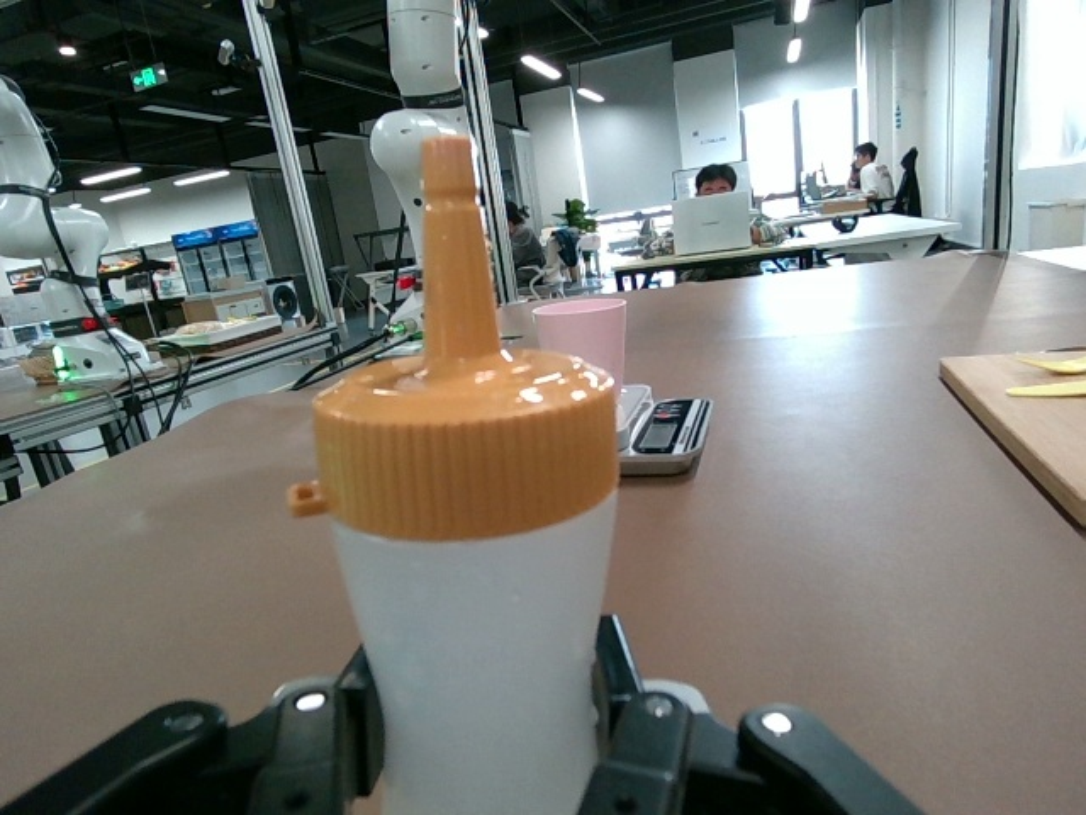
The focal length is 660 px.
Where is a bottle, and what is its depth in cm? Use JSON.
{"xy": [465, 488], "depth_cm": 10.1}
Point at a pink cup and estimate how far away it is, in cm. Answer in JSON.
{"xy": [586, 330], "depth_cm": 50.5}
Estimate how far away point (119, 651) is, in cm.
35.0
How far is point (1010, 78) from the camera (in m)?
1.312
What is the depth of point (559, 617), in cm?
11.6
